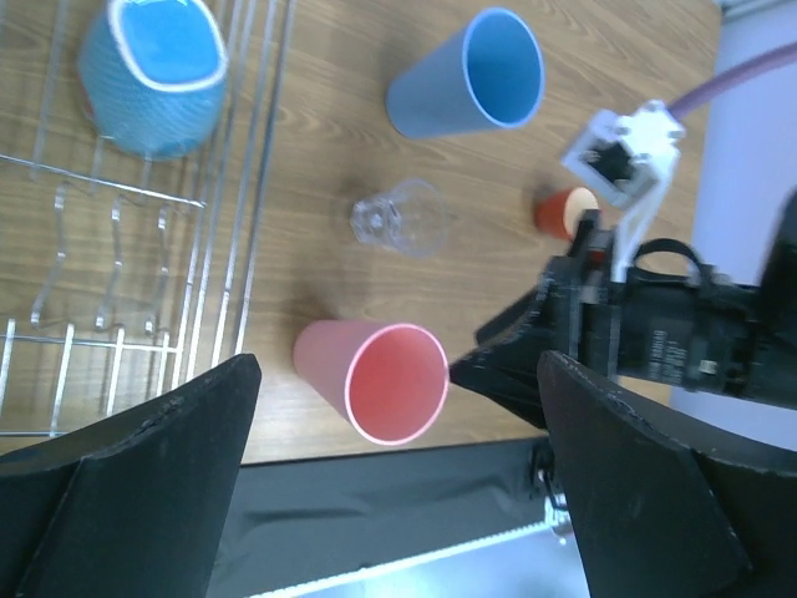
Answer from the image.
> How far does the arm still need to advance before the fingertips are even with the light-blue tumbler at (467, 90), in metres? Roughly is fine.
0.27 meters
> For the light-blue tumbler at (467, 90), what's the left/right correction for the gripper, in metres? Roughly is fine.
Right by 0.05 meters
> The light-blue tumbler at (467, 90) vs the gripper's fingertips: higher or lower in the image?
Higher
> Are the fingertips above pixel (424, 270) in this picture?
No
